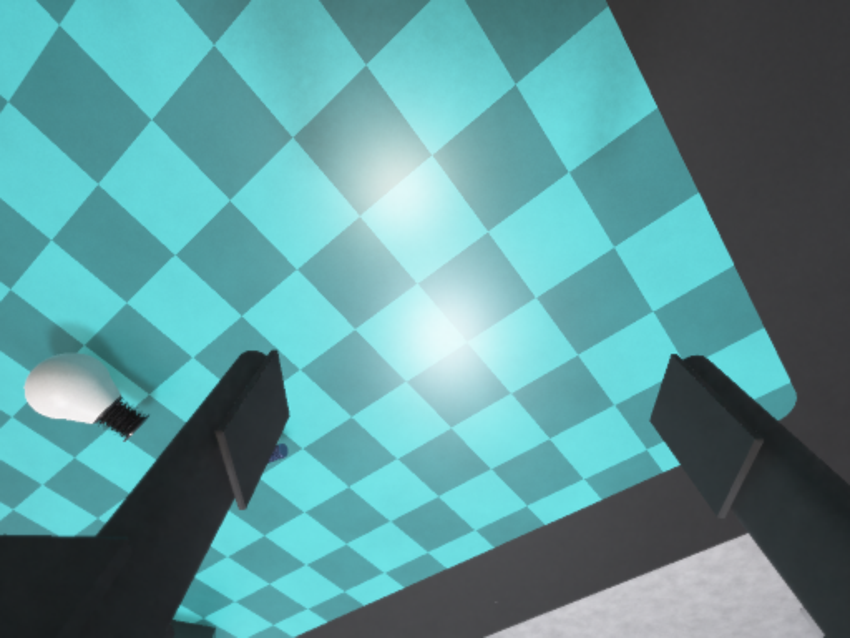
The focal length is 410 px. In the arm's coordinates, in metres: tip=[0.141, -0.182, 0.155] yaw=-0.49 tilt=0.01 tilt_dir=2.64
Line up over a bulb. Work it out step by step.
Bulb: pixel (80, 394)
Where the gripper would land: (457, 268)
Offset right in the image: about -0.173 m
Offset up in the image: about -0.055 m
Image right, in the arm's axes = (cos(yaw), sin(yaw)) = (cos(-0.49), sin(-0.49)) = (0.882, -0.471)
Image up, in the arm's axes = (-sin(yaw), cos(yaw)) = (0.471, 0.882)
Move = offset right * image right + offset up * image up = -0.173 * (0.882, -0.471) + (-0.055) * (0.471, 0.882) = (-0.178, 0.033) m
Target = tip + move = (0.141, -0.182) + (-0.178, 0.033) = (-0.037, -0.149) m
Length of the move = sqrt((-0.178)^2 + 0.033^2) = 0.181 m
Lined up already (within 0.02 m)? 0.181 >= 0.02, so no
